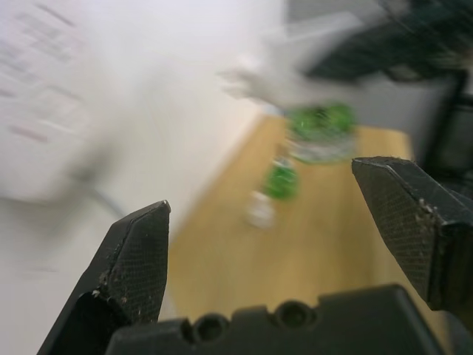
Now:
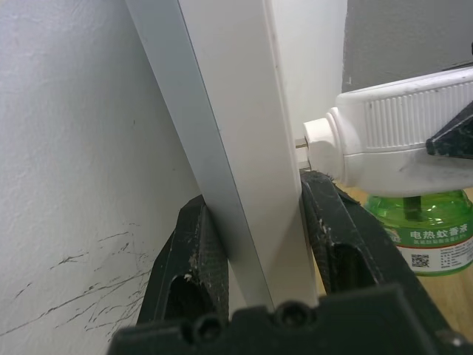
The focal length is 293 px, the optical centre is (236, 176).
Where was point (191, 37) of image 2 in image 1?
out of view
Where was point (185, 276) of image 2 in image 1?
on the gripper
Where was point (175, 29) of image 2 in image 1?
out of view
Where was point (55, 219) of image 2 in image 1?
out of view
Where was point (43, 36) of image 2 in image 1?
out of view
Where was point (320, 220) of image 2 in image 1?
on the gripper
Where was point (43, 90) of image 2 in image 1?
out of view
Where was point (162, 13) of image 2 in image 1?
out of view
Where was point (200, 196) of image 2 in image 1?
on the gripper
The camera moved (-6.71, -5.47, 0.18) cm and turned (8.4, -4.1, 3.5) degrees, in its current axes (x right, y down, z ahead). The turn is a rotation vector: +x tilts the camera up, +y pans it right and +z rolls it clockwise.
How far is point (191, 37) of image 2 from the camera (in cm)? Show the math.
Same point in image 1: out of view, so can't triangulate
Depth by eye ≈ 6.3 cm
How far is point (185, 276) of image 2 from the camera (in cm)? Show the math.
Same point in image 1: it moves with the camera, so can't triangulate
Depth by eye ≈ 6.4 cm
